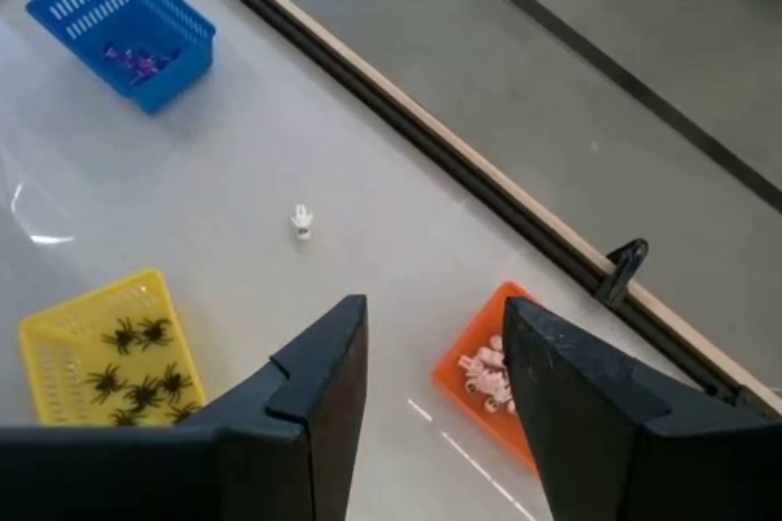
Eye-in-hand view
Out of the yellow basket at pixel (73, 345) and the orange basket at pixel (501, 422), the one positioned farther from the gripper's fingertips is the yellow basket.
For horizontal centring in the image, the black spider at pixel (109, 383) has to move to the right.
